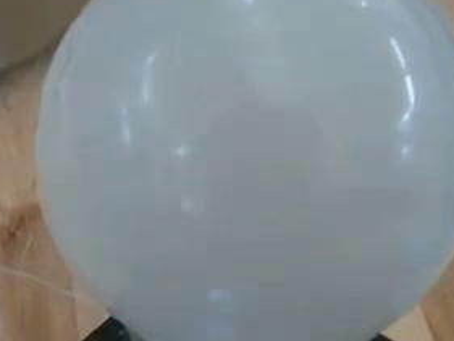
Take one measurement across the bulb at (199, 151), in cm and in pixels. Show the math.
True size ≈ 5.5 cm
Edge pixels: (64, 40), (399, 316)
Apparent size = √((399 − 64)² + (316 − 40)²) = 434 px
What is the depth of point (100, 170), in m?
0.063
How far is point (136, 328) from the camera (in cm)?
6.8
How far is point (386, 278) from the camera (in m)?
0.062
